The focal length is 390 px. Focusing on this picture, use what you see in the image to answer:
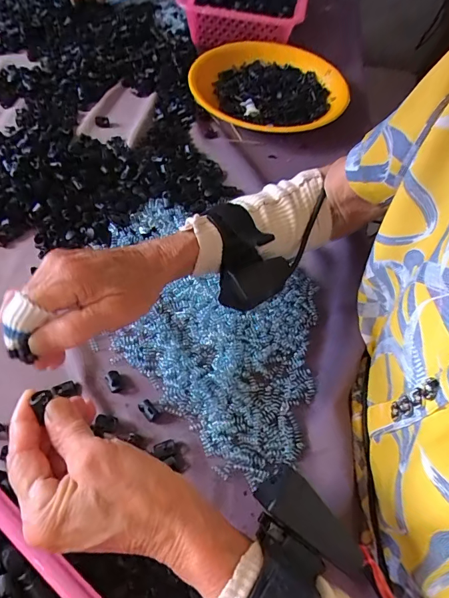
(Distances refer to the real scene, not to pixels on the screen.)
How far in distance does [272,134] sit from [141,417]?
41.9 centimetres

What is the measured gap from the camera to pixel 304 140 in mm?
563

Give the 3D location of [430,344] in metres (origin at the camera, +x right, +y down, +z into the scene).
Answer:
(0.141, 0.031, 0.269)

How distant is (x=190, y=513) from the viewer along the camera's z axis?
0.21 m

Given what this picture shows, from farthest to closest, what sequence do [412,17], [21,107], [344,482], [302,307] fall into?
[412,17], [21,107], [302,307], [344,482]

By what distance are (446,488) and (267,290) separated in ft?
0.60

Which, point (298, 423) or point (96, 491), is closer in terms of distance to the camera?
point (96, 491)

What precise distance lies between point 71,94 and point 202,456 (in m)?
0.56

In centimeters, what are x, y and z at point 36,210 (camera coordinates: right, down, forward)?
(-22.2, -10.4, 46.3)

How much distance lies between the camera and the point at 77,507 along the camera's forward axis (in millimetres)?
198

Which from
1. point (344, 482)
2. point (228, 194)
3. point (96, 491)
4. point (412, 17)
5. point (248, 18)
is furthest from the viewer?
point (412, 17)

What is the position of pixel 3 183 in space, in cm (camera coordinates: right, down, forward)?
(-26.5, -13.9, 47.1)

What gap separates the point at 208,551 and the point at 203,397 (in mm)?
168

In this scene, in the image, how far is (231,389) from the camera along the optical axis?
369mm

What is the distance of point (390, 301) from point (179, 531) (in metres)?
0.26

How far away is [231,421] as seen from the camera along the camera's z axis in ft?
1.17

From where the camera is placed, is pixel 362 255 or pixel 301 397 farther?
pixel 362 255

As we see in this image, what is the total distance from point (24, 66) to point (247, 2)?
1.328ft

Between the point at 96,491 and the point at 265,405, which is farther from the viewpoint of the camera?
the point at 265,405

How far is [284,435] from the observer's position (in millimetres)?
356

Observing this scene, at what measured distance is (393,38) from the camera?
1.57 m

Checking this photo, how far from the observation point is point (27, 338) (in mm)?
234

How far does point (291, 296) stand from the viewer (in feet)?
1.43
